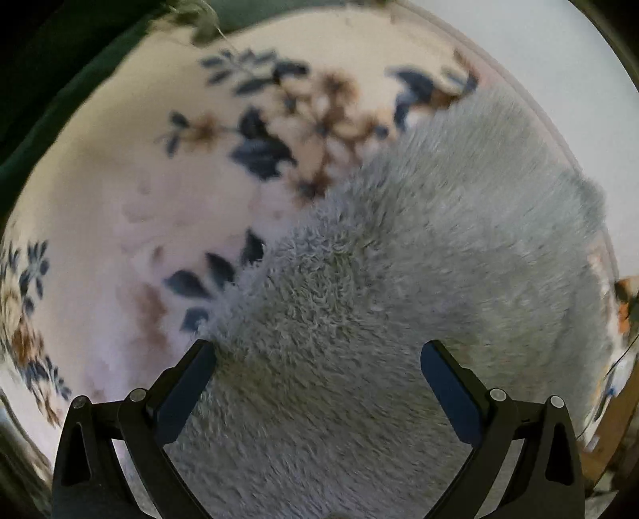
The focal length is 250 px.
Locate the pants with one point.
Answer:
(419, 260)

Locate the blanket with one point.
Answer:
(120, 200)

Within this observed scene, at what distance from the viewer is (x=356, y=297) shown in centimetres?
12.5
